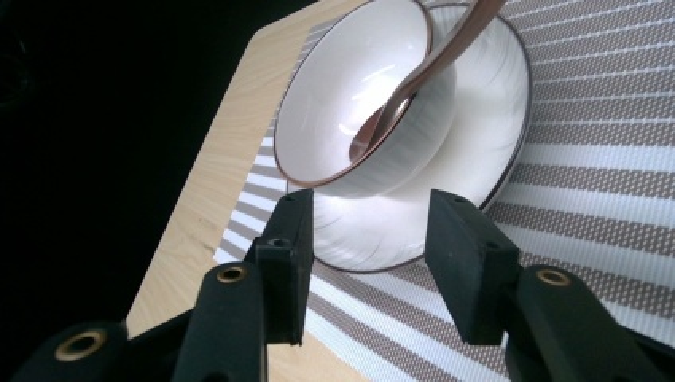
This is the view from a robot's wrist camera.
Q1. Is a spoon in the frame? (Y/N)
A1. Y.

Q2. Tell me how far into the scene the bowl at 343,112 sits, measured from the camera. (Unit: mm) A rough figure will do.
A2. It's roughly 230 mm from the lens.

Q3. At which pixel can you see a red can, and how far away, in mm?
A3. I can't see the red can here.

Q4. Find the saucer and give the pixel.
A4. 492,159

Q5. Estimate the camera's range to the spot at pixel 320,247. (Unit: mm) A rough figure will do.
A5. That's 228 mm.

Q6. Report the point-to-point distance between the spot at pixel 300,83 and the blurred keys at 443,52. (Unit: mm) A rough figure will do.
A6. This photo doesn't show any blurred keys.

